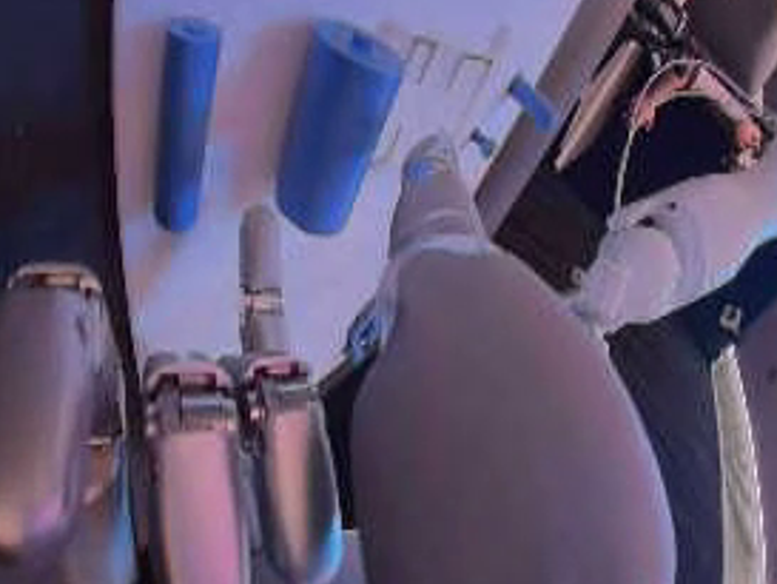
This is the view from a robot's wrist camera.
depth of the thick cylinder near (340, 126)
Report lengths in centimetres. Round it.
about 12 centimetres

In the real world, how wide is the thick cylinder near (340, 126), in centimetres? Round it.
about 3 centimetres

